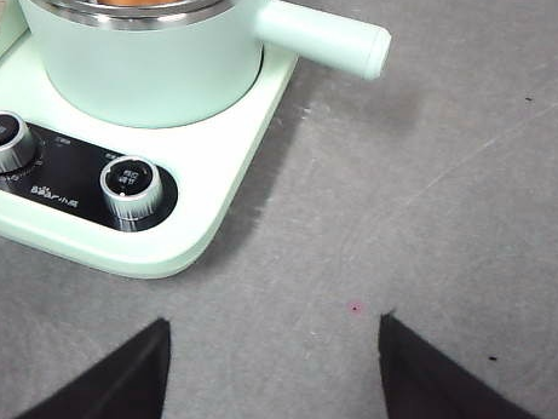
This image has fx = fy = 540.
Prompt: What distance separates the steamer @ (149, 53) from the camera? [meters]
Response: 0.303 m

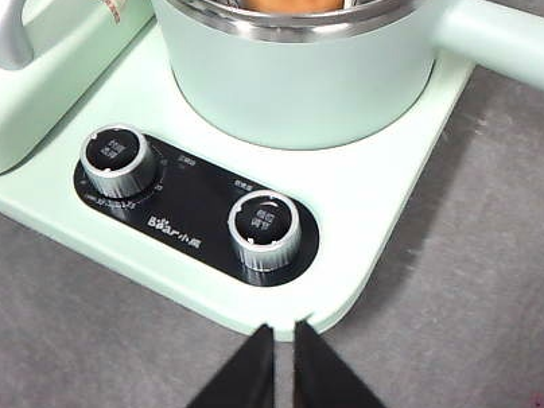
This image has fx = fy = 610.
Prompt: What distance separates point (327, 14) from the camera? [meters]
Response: 0.240 m

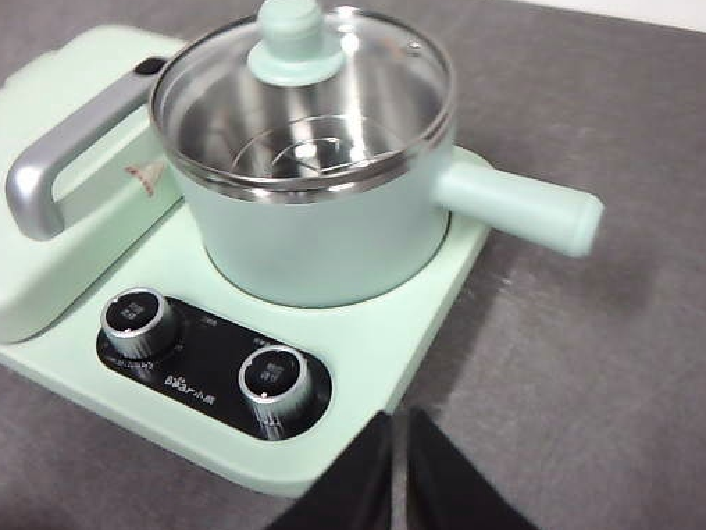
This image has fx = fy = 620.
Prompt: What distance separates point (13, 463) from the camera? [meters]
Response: 0.366 m

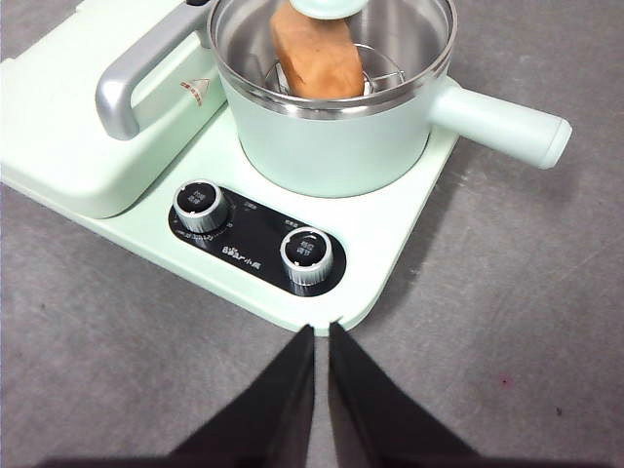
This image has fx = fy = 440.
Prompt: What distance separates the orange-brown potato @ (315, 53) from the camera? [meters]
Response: 0.282 m

